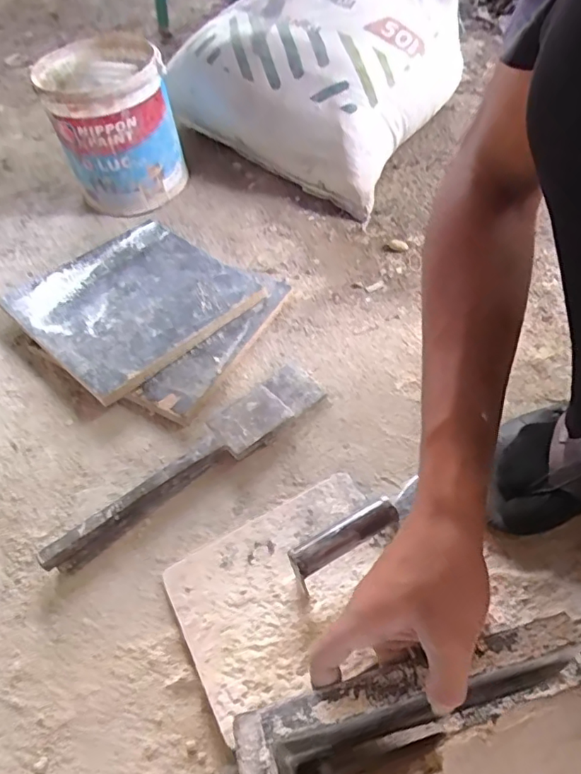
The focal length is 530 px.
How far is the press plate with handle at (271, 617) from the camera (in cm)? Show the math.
Edges: (186, 647), (386, 536)
True span ≈ 19.8 cm
Span in the image = √((386 − 186)² + (647 − 536)²) = 229 px
Distance = focal length × true span / span in the image = 530 × 19.8 / 229 = 45.8 cm
